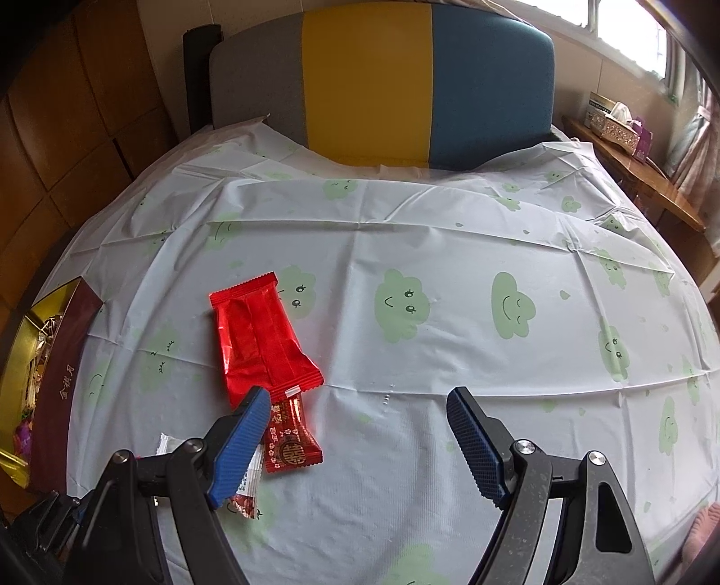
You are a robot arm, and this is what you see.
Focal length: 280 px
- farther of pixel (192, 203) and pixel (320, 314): Pixel (192, 203)
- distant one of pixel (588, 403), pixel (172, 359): Pixel (172, 359)
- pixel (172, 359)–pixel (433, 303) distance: 225 mm
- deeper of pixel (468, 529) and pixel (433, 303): Pixel (433, 303)
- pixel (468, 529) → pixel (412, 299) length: 177 mm
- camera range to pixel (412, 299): 221 mm
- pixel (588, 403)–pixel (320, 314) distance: 234 mm
